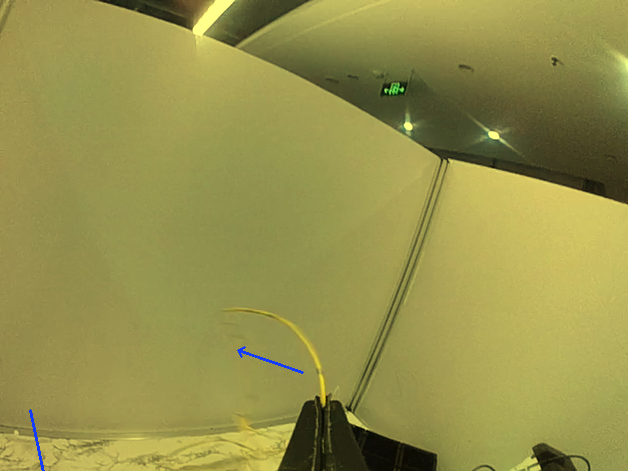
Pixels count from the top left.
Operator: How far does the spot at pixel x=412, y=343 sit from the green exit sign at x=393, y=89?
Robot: I'd say 8.4 ft.
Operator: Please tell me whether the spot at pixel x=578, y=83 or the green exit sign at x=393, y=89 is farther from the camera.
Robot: The green exit sign at x=393, y=89 sits farther back.
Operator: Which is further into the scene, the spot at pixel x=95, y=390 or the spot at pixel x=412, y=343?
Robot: The spot at pixel x=412, y=343 is the more distant one.
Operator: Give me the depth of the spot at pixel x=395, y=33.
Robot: The camera is 6.4 ft from the spot at pixel x=395, y=33.
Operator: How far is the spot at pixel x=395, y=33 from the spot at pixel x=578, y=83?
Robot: roughly 4.2 ft
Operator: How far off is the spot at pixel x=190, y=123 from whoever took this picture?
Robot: Looks like 1.9 ft.
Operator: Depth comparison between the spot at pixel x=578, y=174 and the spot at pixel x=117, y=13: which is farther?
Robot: The farther one is the spot at pixel x=578, y=174.
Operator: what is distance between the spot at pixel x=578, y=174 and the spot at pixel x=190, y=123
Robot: Roughly 12.4 ft.
